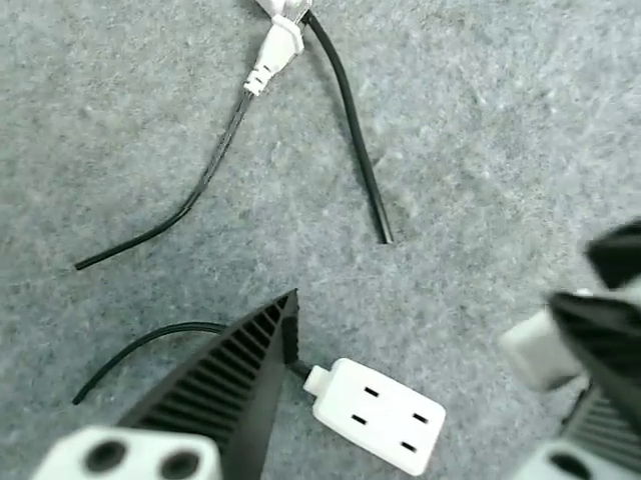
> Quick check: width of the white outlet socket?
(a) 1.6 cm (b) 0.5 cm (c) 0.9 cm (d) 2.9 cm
(d)
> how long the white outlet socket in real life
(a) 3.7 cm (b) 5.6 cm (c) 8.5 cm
(b)
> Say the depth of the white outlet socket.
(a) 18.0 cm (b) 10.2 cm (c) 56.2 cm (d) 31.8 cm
(a)
